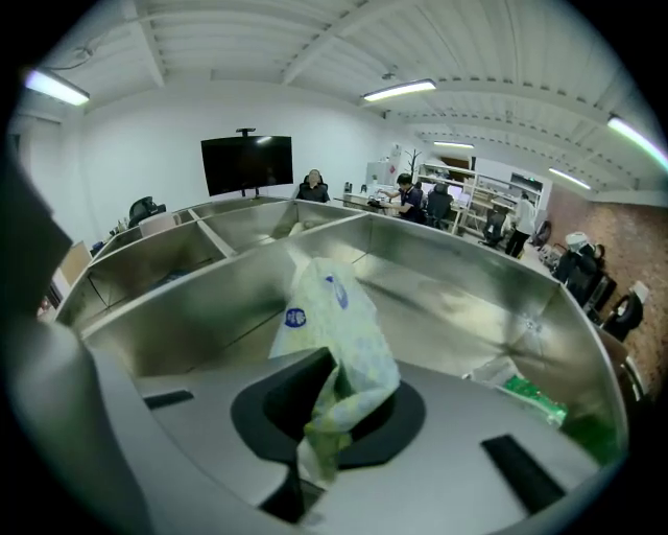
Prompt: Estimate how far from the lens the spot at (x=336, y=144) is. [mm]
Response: 2700 mm

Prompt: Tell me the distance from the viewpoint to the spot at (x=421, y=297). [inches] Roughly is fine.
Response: 8 in

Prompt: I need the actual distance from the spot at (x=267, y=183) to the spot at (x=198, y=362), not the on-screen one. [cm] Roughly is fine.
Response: 261 cm

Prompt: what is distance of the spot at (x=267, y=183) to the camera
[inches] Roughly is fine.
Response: 84 in

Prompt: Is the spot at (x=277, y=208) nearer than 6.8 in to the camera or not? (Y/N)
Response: N

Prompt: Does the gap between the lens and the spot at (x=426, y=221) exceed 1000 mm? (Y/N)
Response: Y

